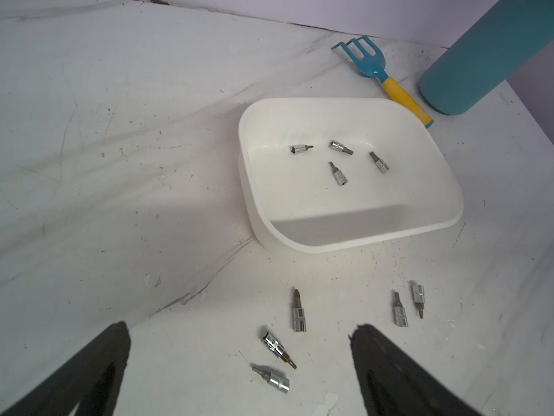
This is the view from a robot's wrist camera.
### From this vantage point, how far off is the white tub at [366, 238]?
~8.3 inches

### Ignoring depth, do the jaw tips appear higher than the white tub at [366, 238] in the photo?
No

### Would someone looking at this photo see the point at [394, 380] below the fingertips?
Yes

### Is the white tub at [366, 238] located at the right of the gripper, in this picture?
Yes

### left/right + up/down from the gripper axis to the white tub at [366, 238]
4.3 inches right, then 1.3 inches down

